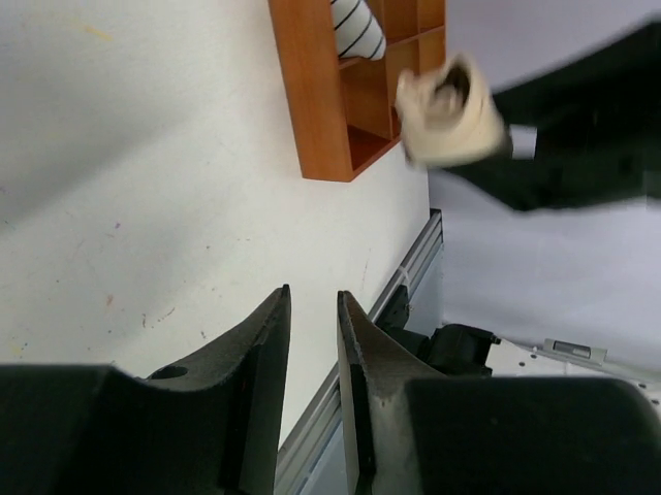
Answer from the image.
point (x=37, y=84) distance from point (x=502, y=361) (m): 0.469
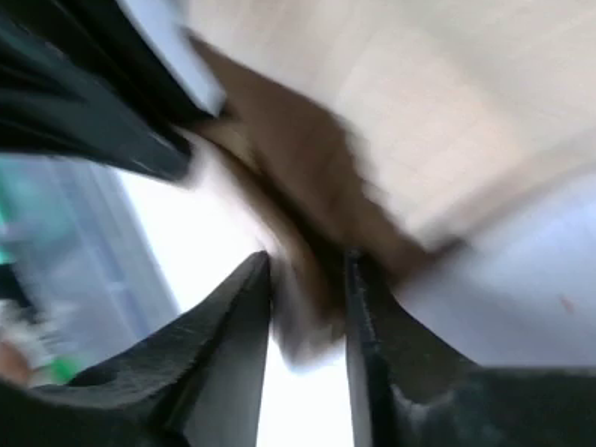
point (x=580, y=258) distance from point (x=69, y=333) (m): 0.630
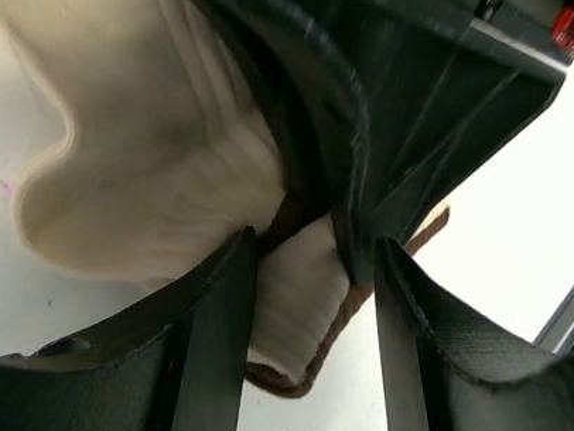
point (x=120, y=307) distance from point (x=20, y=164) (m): 0.044
